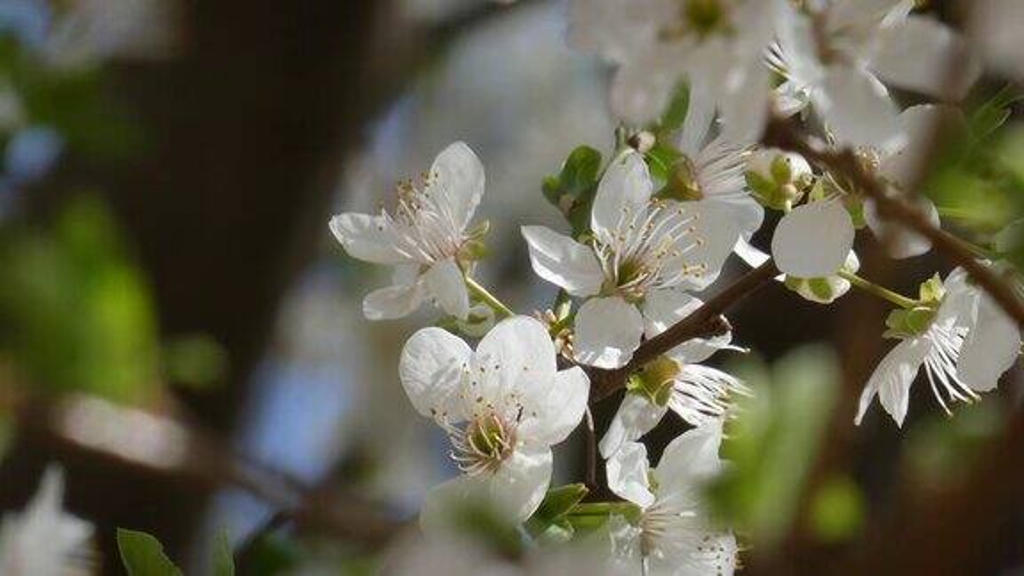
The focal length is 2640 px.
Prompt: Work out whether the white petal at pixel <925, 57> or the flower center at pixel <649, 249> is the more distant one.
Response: The flower center.

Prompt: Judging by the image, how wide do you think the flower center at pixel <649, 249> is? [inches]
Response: 0.5 in, roughly.

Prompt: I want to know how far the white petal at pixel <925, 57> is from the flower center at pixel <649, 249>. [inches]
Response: The distance is about 2.4 in.

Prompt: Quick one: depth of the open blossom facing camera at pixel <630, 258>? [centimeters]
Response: 29.5 cm or so.

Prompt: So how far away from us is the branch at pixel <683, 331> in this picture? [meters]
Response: Depth: 0.283 m.

